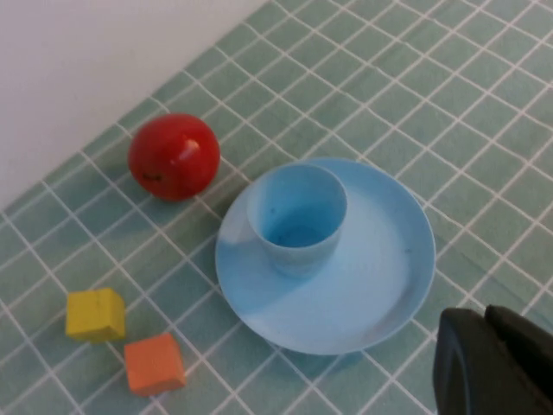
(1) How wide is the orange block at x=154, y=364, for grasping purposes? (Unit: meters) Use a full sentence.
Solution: From the image, the width of the orange block at x=154, y=364 is estimated at 0.042 m.
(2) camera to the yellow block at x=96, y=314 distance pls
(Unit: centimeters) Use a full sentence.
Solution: The yellow block at x=96, y=314 is at a depth of 41.8 cm.
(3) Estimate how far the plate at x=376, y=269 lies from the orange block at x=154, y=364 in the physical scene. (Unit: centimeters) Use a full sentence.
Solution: The orange block at x=154, y=364 and the plate at x=376, y=269 sit about 19.9 cm from each other.
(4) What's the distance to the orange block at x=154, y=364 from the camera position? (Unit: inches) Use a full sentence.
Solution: In this image, the depth of the orange block at x=154, y=364 is roughly 15.8 in.
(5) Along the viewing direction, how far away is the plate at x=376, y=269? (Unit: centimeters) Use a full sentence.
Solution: The camera is separated from the plate at x=376, y=269 by 45.7 cm.
